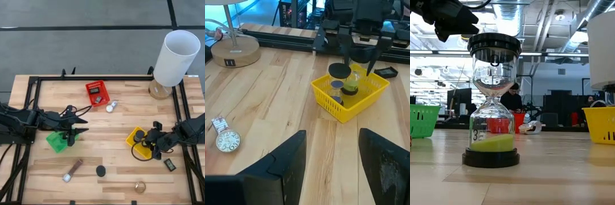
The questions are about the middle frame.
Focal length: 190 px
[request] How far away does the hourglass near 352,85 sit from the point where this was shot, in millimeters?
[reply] around 439mm
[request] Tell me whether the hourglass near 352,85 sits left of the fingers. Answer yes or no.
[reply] no
